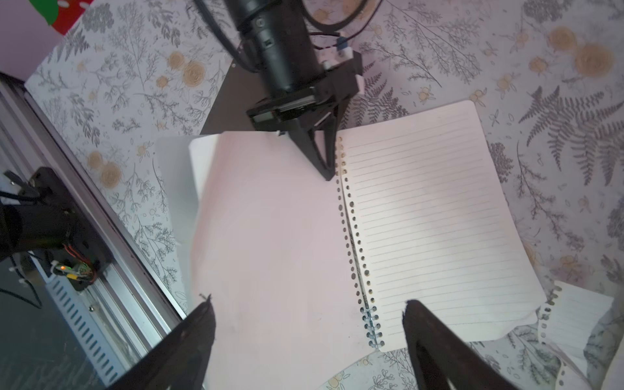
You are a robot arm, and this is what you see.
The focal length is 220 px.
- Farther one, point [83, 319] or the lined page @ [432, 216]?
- Point [83, 319].
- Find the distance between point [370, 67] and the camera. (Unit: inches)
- 12.0 inches.
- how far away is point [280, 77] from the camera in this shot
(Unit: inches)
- 7.7 inches.
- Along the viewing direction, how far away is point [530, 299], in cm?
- 25.2 centimetres.
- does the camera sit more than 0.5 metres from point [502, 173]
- No.
